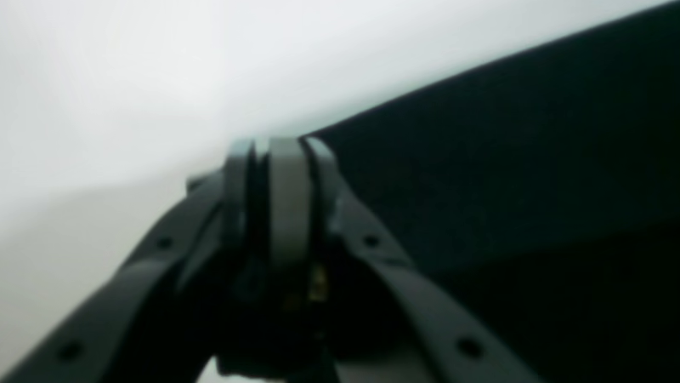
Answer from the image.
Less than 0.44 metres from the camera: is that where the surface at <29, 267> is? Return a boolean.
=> True
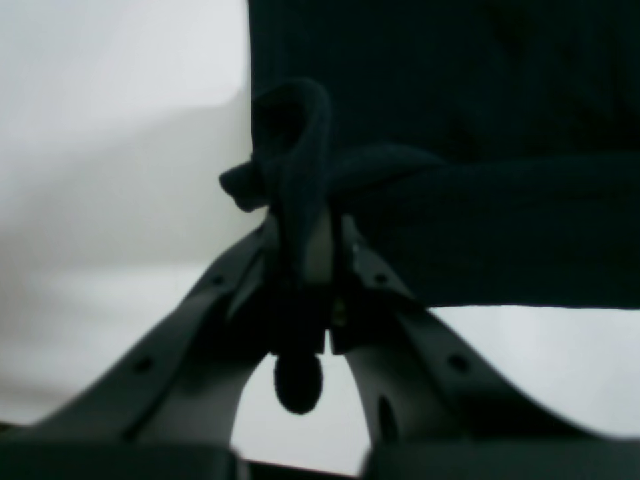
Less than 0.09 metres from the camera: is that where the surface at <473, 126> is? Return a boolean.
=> False
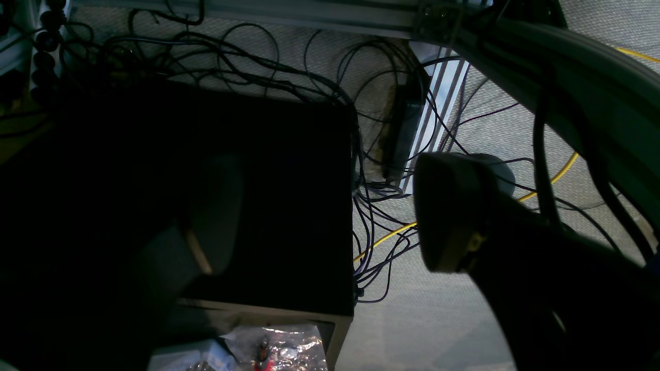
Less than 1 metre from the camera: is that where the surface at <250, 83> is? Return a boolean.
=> True
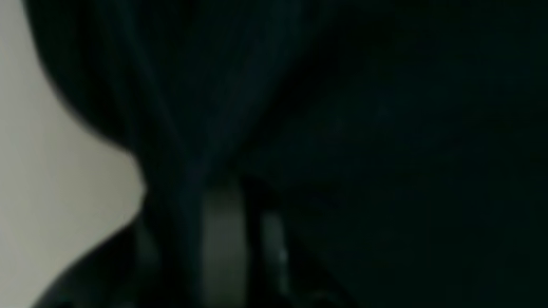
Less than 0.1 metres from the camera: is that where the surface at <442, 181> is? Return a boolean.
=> False
